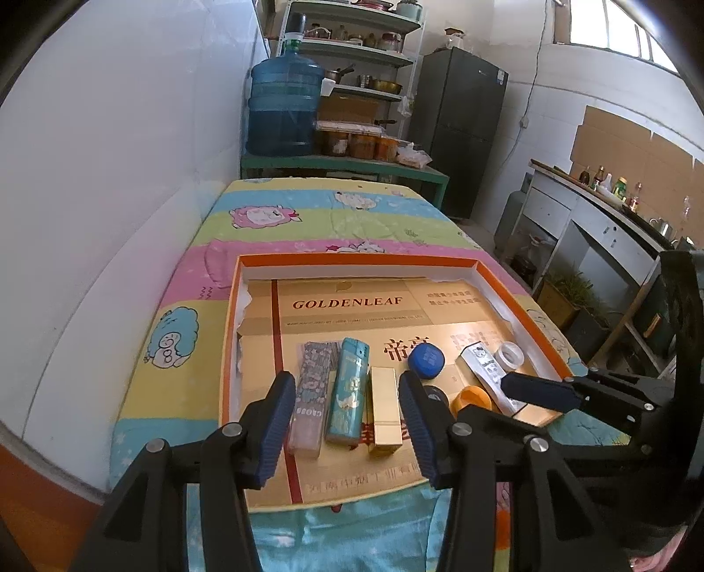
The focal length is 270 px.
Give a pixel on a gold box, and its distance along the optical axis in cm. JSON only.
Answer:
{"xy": [383, 409], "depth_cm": 16.5}

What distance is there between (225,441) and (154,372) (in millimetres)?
159

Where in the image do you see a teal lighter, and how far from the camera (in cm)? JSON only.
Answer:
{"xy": [350, 390], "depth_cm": 17.8}

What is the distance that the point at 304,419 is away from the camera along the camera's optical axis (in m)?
0.151

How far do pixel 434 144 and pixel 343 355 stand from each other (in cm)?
200.8

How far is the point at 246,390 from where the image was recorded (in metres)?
0.177

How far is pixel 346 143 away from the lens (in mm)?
887

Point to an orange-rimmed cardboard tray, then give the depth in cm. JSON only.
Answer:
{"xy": [360, 260], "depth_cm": 29.2}

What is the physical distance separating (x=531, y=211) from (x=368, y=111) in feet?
3.256

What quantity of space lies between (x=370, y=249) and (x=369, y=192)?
1.031 ft

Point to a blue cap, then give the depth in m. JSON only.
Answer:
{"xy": [425, 361], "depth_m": 0.205}

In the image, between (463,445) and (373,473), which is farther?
(373,473)

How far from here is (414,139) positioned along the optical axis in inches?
70.66

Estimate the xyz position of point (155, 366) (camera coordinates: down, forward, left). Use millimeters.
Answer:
(49, 176, 158)

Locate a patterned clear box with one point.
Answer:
(310,392)

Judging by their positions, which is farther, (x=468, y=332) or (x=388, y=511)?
(x=468, y=332)

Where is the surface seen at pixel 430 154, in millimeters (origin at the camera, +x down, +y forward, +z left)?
(-1129, 1700, -600)

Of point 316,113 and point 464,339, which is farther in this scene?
point 316,113

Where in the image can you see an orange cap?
[472,401]

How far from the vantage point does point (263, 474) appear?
65 mm

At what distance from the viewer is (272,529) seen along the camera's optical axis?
0.362 feet

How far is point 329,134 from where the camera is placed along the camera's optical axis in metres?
0.857

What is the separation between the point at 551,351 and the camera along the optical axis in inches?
8.64
